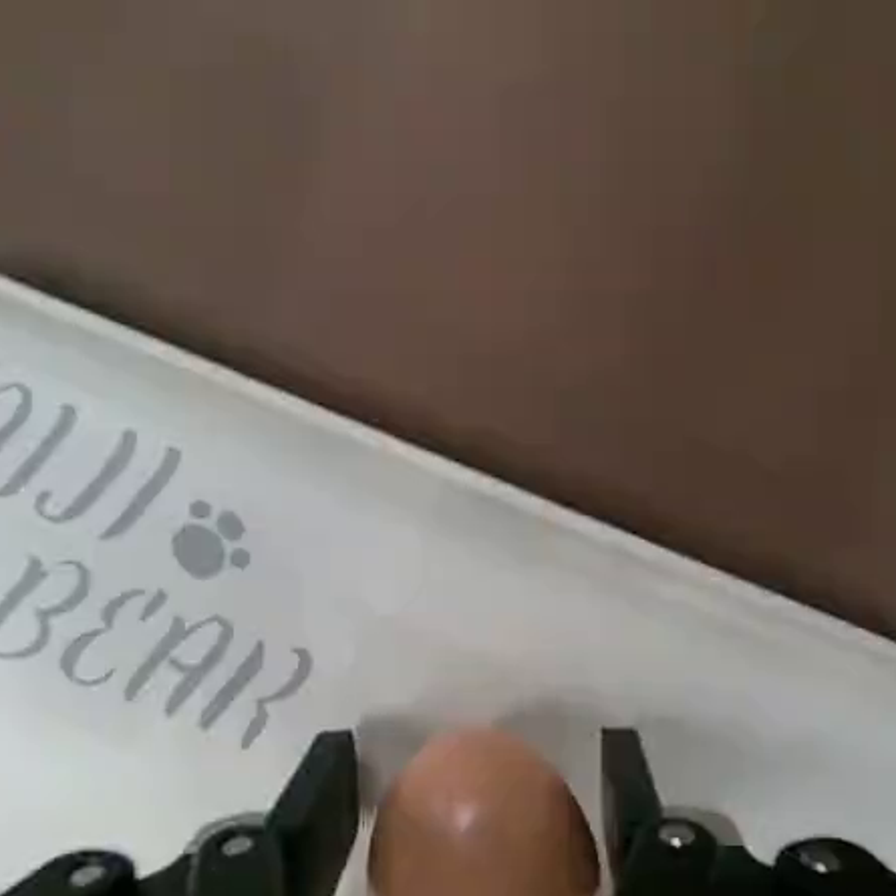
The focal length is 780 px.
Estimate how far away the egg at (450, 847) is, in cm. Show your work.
Actual size ≈ 3.9 cm
Edges: (371, 847), (594, 847)
Size in pixels = 594 - 371 = 223 px
Depth = focal length * actual size / size in pixels = 780 * 3.9 / 223 = 13.6 cm
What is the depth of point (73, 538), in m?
0.16
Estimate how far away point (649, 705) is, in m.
0.17
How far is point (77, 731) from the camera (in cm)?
16.0
